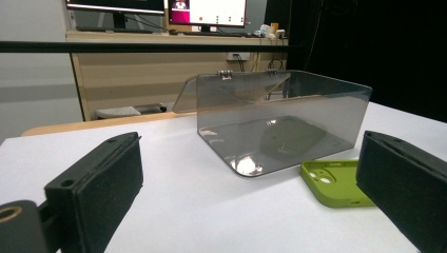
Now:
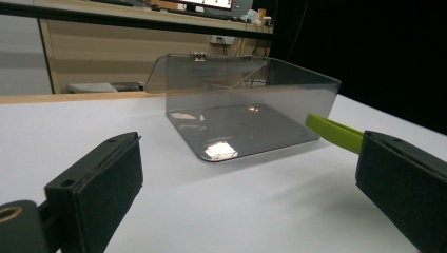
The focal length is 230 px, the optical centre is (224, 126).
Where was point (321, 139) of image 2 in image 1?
[355, 148]
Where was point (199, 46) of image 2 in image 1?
[218, 64]
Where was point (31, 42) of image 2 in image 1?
[64, 75]
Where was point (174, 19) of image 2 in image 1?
[192, 41]
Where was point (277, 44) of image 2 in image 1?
[293, 56]
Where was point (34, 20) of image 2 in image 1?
[67, 55]
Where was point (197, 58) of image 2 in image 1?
[224, 76]
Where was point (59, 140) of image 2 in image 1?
hidden
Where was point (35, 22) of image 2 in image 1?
[68, 57]
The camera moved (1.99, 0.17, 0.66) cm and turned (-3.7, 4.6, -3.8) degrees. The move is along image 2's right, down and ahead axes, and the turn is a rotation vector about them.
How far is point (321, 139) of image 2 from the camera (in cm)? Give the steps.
In image 1: (355, 148)
Lens distortion: small
Corrected for the turn = (355, 148) rotated by (3.7, -4.6, 3.8) degrees = (330, 140)
Shift in x = 330 - 321 = 9 px, too small to triangulate
Estimated depth ~ 38.4 cm
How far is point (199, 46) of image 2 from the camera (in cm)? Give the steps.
In image 1: (218, 64)
Lens distortion: small
Corrected for the turn = (218, 64) rotated by (3.7, -4.6, 3.8) degrees = (204, 47)
Shift in x = 204 - 199 = 5 px, too small to triangulate
Estimated depth ~ 156.2 cm
